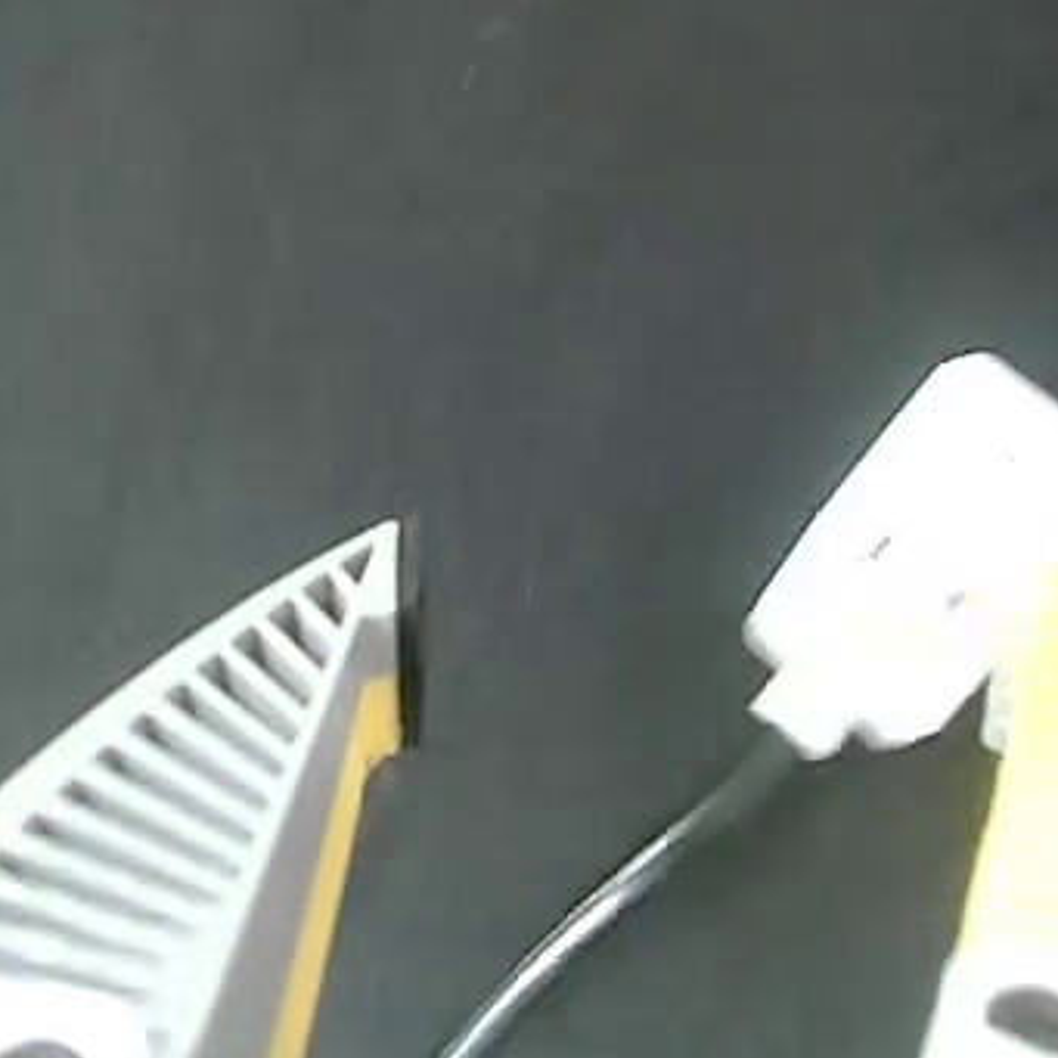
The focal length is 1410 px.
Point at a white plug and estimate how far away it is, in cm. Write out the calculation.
Position in the image: (985, 479)
Opposite edges: (787, 737), (1056, 404)
Size in pixels = √((1056 - 787)² + (737 - 404)²) = 428 px
Physical size ≈ 6.5 cm
Distance from the camera = focal length · physical size / size in pixels = 1410 · 6.5 / 428 = 21.4 cm
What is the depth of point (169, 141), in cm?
25.6
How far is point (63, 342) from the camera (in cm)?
24.5
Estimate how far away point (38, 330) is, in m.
0.246
